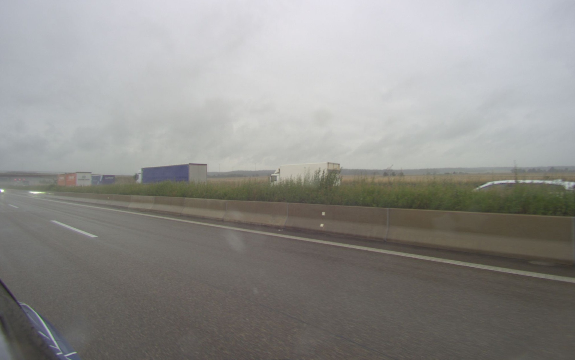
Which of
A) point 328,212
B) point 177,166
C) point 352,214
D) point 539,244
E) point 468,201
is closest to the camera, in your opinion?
point 539,244

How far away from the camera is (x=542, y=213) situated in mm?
6010

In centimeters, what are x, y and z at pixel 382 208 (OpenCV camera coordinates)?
(263, 75, 789)

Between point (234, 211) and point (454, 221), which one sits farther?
point (234, 211)

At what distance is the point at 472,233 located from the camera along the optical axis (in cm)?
648

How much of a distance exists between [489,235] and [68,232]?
38.4 feet

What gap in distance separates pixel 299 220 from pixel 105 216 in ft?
37.8

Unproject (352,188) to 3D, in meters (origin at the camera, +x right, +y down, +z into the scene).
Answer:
(2.25, 0.30, 9.69)

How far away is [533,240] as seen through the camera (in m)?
5.78

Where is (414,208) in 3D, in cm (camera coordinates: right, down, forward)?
(337, 73, 764)

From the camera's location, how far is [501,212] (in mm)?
6218

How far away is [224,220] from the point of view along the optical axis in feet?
40.3

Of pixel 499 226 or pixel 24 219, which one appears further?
pixel 24 219

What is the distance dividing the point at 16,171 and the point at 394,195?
777cm

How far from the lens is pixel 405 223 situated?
24.4ft

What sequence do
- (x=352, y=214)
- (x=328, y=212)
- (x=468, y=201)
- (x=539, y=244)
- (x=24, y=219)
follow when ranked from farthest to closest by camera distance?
(x=24, y=219)
(x=328, y=212)
(x=352, y=214)
(x=468, y=201)
(x=539, y=244)

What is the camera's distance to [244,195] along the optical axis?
491 inches

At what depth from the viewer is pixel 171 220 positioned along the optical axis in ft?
41.6

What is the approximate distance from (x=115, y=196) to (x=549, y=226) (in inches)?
920

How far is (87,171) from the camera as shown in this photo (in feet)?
190

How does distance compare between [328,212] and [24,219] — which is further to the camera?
[24,219]

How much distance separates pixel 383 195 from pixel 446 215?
1.86 m

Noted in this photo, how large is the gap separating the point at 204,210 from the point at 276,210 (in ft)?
15.0
